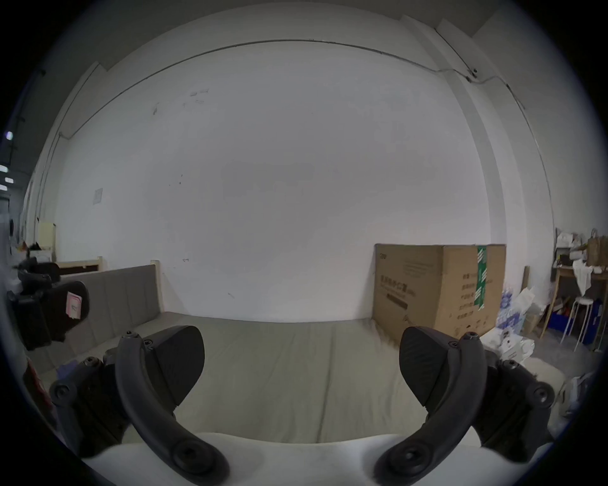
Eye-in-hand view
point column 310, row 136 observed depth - 42.1 in
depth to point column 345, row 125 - 42.1 in
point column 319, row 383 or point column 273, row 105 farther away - Point column 273, row 105
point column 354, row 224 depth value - 42.6 in
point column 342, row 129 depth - 42.2 in
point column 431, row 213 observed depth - 42.8 in
